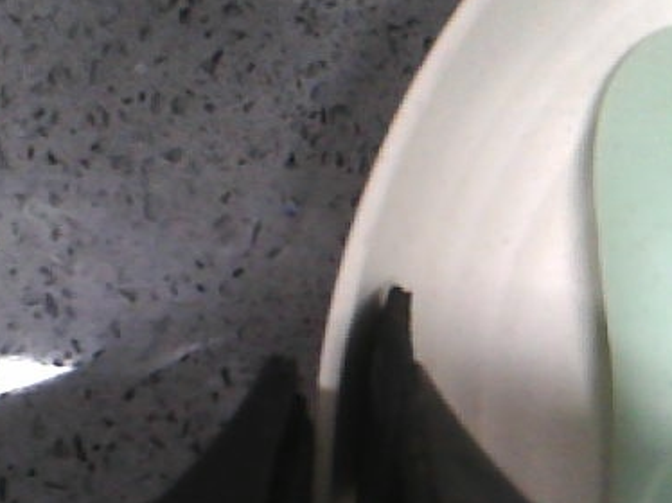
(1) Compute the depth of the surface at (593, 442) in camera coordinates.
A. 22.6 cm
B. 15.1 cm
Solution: B
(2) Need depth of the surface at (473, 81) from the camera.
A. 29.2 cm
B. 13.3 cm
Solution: B
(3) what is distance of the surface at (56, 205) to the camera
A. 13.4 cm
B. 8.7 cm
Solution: A
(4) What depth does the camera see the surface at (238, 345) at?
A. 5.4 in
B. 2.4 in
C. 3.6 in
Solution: A
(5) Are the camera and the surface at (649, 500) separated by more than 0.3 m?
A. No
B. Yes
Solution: A
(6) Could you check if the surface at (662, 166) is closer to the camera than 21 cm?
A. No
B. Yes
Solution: B
